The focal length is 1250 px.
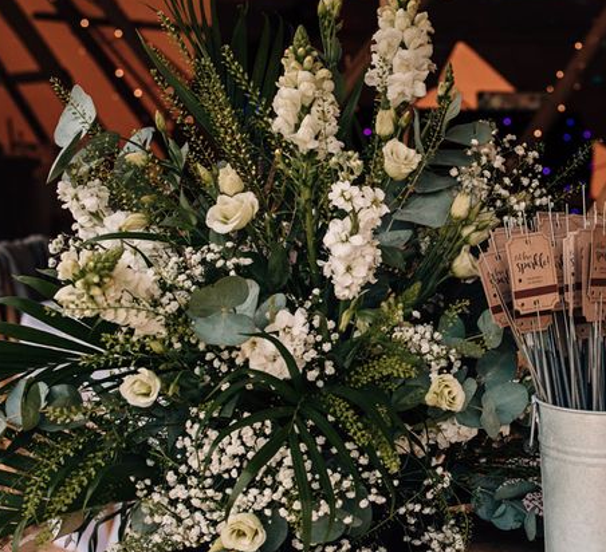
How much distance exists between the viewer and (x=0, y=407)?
1.55 m

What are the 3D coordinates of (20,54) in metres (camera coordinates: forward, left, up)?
(10.27, 2.30, 1.81)

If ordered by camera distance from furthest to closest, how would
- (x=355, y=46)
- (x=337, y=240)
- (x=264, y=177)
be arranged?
(x=355, y=46) > (x=264, y=177) > (x=337, y=240)

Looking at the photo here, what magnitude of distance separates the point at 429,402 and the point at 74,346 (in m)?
0.44

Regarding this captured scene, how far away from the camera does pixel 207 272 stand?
4.94 feet

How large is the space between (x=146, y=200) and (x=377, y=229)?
28 centimetres

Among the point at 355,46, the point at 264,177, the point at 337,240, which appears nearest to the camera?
the point at 337,240

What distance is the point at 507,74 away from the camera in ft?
31.7

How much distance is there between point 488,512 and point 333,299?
1.19 ft

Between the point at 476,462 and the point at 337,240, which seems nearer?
the point at 337,240

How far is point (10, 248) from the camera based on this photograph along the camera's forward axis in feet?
12.5

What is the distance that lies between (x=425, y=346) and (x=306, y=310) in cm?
15

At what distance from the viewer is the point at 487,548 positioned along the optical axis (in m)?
1.67

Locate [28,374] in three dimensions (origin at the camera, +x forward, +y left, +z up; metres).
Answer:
(1.53, 0.33, -0.12)

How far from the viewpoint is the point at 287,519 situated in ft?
4.69

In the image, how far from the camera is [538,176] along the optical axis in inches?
66.8

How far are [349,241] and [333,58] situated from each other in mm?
306

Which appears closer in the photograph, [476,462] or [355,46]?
[476,462]

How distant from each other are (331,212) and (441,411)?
28cm

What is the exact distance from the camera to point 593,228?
1388mm

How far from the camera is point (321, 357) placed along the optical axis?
1.46m

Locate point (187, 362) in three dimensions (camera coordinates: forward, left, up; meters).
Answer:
(1.49, 0.14, -0.10)

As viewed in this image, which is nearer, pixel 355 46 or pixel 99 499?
pixel 99 499
